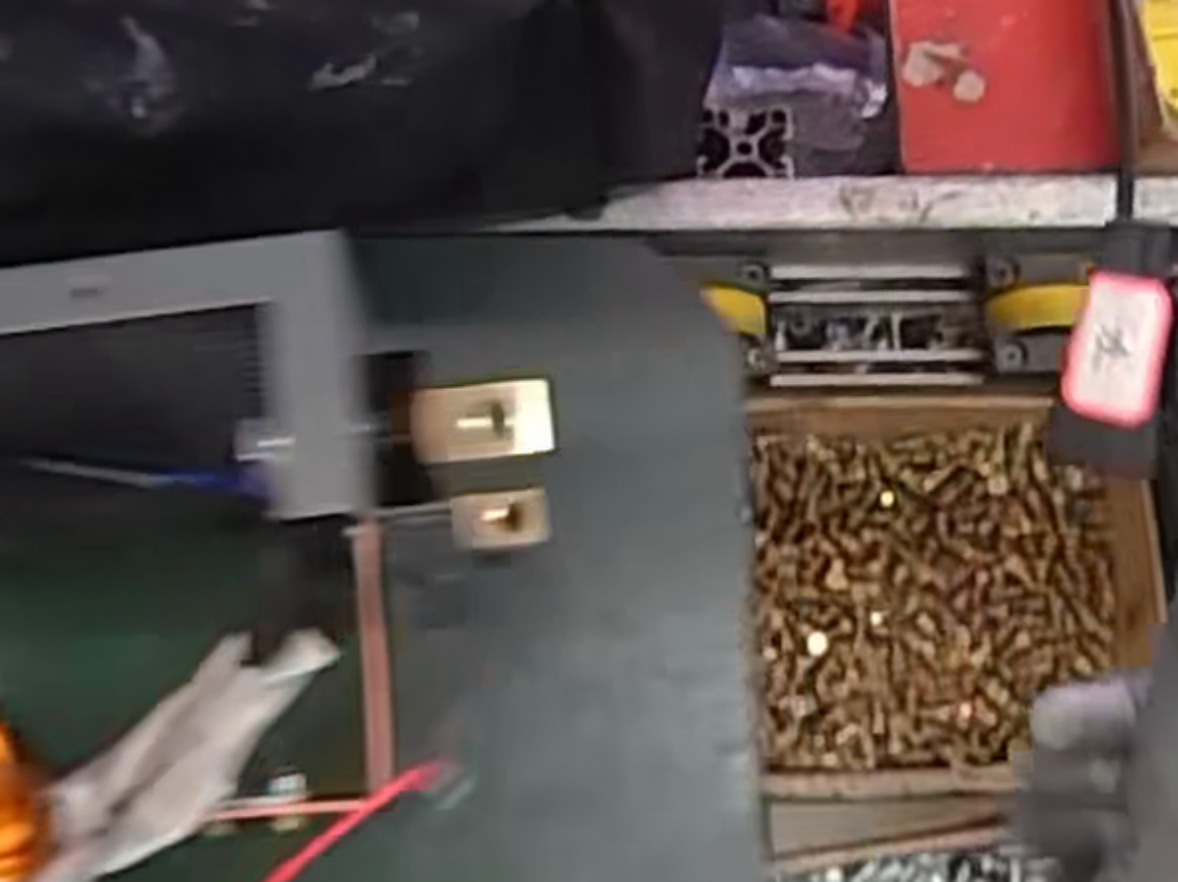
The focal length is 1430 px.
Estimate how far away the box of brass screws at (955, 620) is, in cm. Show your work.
Edges: (754, 595), (1160, 595)
Physical size ≈ 16.4 cm
Size in the image = 1160 - 754 = 406 px
Distance = focal length · physical size / size in the image = 1430 · 16.4 / 406 = 57.8 cm
